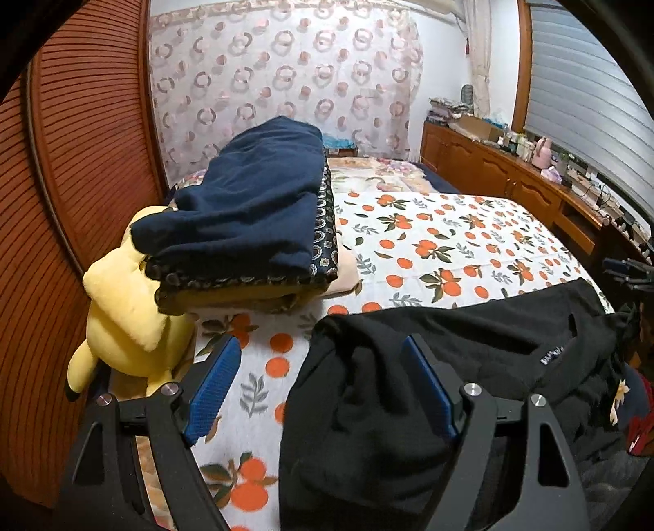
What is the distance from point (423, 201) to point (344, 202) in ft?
0.471

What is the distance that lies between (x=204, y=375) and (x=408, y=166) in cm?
149.6

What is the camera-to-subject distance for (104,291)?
0.282 meters

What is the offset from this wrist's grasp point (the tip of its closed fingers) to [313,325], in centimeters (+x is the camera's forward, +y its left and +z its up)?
(9.1, 0.7, -0.9)

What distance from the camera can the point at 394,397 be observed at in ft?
0.495

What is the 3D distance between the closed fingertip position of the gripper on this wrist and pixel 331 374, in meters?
0.059

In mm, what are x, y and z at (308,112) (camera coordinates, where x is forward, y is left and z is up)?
(1657, 100, 1256)

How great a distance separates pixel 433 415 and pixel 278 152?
280 millimetres

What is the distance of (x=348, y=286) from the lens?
9.57 inches

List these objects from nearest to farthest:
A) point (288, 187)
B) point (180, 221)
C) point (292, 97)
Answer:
point (180, 221)
point (288, 187)
point (292, 97)

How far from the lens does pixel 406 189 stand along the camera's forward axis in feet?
3.494

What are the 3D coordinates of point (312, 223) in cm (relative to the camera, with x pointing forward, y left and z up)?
(20.3, 0.8, 4.2)

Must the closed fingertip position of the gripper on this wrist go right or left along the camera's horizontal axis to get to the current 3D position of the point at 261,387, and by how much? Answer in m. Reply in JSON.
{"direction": "left", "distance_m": 0.045}

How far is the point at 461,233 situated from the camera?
33.2cm

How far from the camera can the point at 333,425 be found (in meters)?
0.148

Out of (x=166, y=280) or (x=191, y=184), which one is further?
(x=191, y=184)

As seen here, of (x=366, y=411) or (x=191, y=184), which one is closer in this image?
(x=366, y=411)

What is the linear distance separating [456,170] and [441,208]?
5.454 ft

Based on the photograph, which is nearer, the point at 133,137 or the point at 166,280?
the point at 166,280

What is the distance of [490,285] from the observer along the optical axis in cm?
25.4

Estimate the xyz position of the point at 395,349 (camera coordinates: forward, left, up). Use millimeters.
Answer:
(171, -52, -52)

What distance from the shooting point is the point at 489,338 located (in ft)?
0.628

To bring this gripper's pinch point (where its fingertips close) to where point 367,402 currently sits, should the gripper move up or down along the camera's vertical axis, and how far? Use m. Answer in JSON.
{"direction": "down", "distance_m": 0.052}

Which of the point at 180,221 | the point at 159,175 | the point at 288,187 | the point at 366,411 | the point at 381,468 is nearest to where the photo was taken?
the point at 381,468

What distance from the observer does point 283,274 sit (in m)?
0.185

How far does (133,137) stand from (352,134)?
5.380 ft

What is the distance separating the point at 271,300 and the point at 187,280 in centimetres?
7.5
